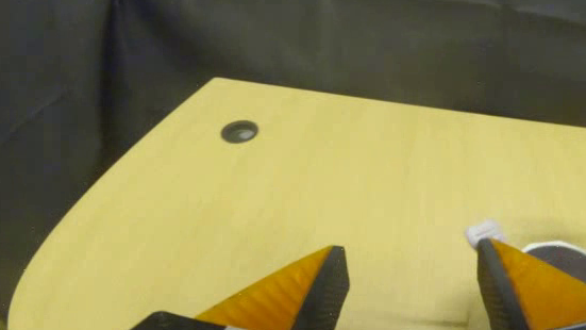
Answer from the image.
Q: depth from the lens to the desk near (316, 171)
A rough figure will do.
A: 0.42 m
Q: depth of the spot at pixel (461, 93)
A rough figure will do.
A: 0.54 m
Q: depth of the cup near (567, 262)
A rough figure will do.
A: 0.18 m
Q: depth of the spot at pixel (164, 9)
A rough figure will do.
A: 0.70 m
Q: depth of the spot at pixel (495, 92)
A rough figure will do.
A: 0.51 m
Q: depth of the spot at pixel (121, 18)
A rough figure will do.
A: 0.77 m
